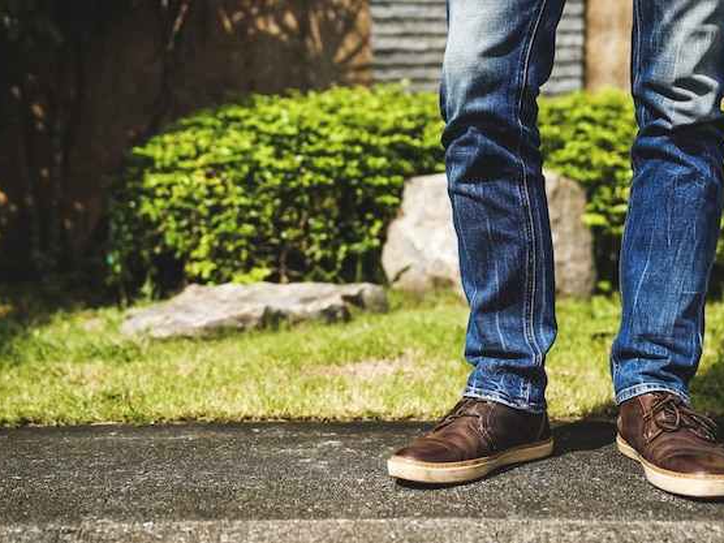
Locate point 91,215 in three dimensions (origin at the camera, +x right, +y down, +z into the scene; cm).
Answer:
(-174, -36, 612)

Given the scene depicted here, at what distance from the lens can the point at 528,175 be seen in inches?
78.5

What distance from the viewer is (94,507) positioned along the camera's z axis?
179cm

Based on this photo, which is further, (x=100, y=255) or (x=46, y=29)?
(x=100, y=255)

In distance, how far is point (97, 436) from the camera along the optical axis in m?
2.40

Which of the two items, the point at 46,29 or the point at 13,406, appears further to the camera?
the point at 46,29

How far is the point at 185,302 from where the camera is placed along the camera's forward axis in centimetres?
454

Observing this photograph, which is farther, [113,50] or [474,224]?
[113,50]

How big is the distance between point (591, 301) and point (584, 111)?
1104 millimetres

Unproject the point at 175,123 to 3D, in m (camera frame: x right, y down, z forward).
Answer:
(-1.09, -0.87, 5.53)

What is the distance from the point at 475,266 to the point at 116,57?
464cm

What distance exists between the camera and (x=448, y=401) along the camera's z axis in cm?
276

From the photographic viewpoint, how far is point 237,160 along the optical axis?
16.3ft

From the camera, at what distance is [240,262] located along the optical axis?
5079mm

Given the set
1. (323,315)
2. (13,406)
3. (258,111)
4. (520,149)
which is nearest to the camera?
(520,149)

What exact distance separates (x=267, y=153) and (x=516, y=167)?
123 inches

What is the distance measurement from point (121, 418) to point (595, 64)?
15.3ft

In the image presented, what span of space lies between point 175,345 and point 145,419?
126 cm

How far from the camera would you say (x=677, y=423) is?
1901 mm

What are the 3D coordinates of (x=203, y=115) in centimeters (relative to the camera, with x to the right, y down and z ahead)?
(-90, -88, 537)

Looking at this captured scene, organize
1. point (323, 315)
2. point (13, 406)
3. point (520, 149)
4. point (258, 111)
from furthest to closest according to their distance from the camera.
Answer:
point (258, 111), point (323, 315), point (13, 406), point (520, 149)

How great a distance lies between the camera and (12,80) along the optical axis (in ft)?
18.8

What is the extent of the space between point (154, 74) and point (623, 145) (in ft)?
9.73
